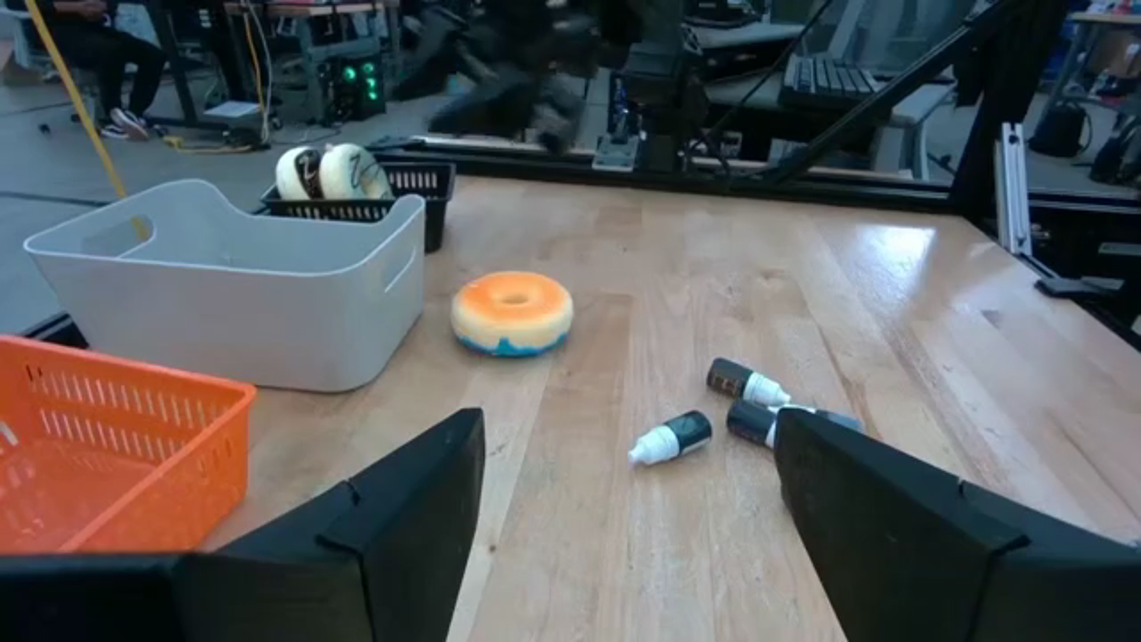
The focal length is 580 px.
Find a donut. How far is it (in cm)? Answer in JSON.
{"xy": [512, 309], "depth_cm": 37.4}
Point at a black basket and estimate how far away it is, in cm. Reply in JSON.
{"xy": [425, 179], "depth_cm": 58.7}
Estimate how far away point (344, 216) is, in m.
0.479
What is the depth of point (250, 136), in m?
4.117
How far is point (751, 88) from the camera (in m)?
1.017
